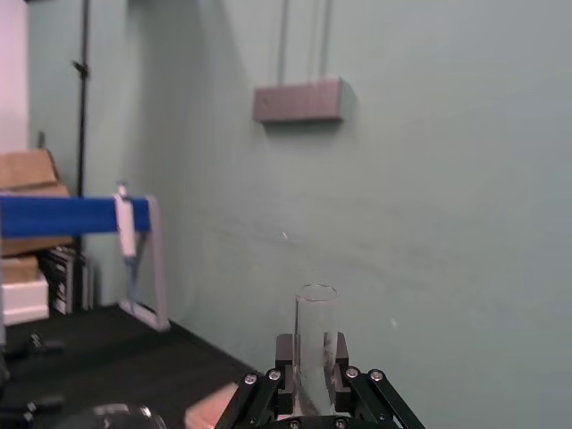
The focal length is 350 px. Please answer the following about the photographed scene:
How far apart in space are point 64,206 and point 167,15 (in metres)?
0.927

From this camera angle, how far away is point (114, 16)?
145.7cm

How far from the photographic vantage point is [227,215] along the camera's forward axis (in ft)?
3.495

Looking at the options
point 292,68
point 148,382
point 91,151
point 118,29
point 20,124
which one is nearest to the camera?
point 148,382

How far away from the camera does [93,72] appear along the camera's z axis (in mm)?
1603

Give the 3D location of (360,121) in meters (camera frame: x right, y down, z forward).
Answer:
(0.158, -0.220, 0.780)

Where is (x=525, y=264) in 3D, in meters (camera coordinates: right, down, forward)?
(0.404, 0.077, 0.598)

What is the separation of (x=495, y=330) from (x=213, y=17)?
111.2cm

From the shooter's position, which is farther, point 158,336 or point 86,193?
point 86,193

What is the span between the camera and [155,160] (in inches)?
51.13

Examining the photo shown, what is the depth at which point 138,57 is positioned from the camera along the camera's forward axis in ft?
4.426

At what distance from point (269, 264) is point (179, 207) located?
0.445m

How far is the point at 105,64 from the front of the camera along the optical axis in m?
1.524

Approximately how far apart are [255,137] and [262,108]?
0.095 m

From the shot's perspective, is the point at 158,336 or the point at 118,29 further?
the point at 118,29

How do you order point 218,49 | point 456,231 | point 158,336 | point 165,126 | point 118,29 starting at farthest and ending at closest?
point 118,29
point 165,126
point 218,49
point 158,336
point 456,231

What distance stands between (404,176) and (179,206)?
79.5 cm

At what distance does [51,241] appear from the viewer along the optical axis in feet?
5.377

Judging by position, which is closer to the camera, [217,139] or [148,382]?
[148,382]

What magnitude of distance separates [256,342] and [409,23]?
0.882 meters

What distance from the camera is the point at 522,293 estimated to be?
1.974 feet

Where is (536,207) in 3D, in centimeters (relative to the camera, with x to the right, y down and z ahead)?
(41.5, -2.1, 58.5)

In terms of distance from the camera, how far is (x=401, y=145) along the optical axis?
28.56 inches
